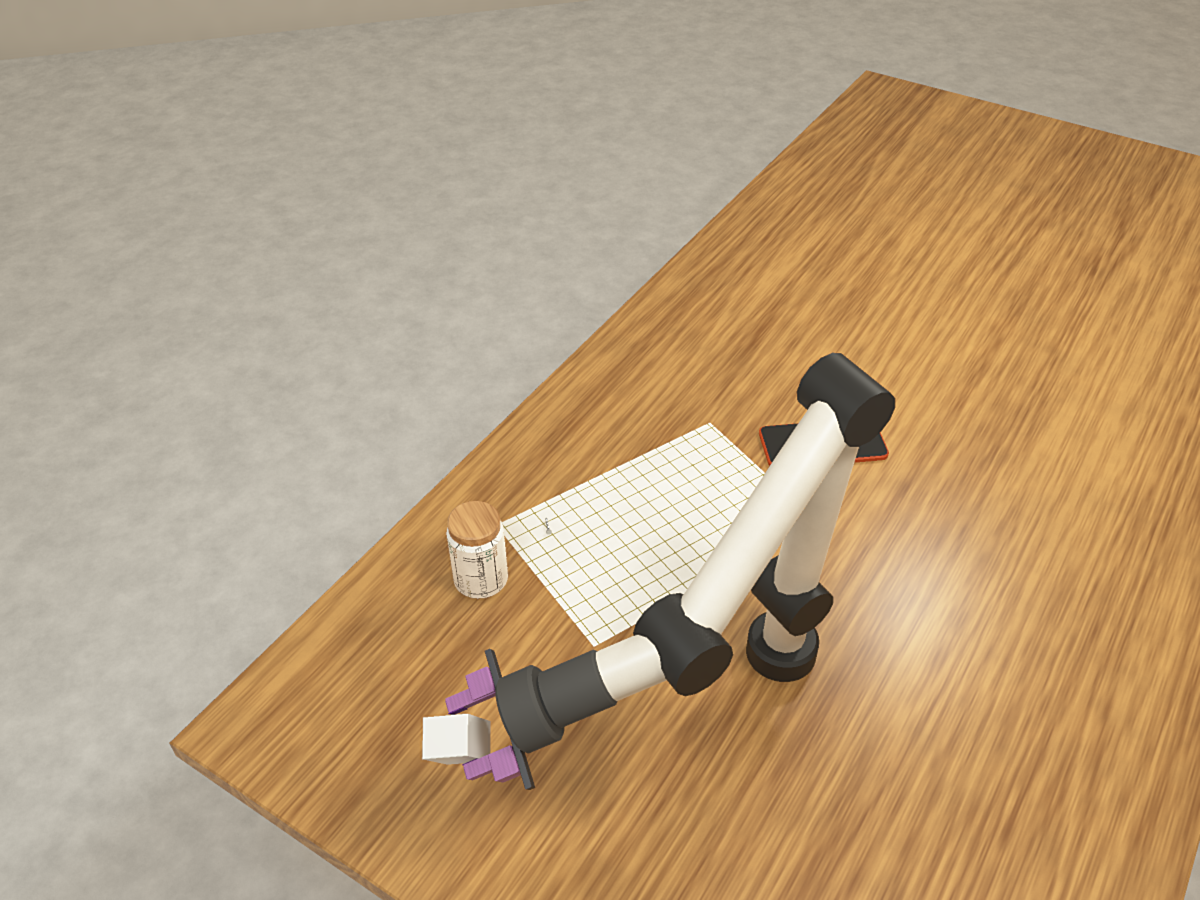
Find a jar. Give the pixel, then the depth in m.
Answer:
(477, 549), 1.214 m

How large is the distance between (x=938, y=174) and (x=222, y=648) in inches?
59.66

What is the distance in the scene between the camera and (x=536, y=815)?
1084 mm

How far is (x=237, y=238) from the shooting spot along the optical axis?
2906 mm

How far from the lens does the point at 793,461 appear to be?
0.94m

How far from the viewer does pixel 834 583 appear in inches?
50.76

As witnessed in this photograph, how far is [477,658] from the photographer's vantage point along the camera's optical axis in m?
1.22

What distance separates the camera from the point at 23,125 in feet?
10.99

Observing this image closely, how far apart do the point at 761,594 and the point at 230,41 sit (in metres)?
3.36

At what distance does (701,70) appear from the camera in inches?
141.35

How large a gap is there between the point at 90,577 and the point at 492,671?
141.9 cm

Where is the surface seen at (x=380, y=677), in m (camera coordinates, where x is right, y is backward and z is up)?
(-0.237, -1.200, -0.246)

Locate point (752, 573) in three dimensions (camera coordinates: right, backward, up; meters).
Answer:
(0.127, -0.925, -0.103)

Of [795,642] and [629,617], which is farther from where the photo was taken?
[629,617]

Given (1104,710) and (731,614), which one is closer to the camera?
(731,614)

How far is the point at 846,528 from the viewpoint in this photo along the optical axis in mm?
1350

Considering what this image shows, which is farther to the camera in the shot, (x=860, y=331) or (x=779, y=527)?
(x=860, y=331)

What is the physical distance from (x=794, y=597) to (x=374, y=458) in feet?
4.53
